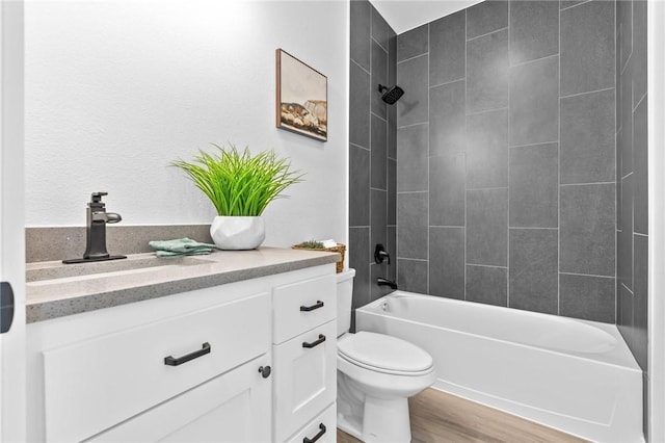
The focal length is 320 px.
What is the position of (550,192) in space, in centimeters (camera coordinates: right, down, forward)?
(154, -20, 224)

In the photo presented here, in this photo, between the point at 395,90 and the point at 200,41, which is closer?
the point at 200,41

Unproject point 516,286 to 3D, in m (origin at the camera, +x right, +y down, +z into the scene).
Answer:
(1.37, 0.48, 2.36)

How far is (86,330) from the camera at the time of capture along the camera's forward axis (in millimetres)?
531

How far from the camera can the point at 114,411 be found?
0.56 metres

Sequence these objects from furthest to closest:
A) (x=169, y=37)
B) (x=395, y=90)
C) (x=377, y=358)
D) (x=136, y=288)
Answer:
(x=395, y=90)
(x=377, y=358)
(x=169, y=37)
(x=136, y=288)

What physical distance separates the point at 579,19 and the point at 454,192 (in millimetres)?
1400

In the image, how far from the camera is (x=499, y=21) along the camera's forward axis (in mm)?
2441

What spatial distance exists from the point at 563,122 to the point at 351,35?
162 centimetres

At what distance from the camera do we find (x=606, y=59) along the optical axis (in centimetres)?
206

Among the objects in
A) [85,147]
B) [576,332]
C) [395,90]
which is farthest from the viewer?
[395,90]

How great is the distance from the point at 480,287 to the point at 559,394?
927 millimetres

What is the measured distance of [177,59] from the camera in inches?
48.8

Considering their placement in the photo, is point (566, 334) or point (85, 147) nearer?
point (85, 147)

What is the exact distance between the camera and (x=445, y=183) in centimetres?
268

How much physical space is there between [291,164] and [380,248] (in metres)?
1.16

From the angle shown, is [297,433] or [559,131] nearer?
[297,433]

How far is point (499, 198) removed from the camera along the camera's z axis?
244 centimetres

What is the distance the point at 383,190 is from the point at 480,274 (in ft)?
3.35

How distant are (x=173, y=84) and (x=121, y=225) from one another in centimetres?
57

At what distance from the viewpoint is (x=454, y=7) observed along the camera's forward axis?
2582mm

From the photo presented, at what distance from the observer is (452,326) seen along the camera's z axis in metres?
2.49

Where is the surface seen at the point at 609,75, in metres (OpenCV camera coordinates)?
(1.80, -0.95, 2.05)
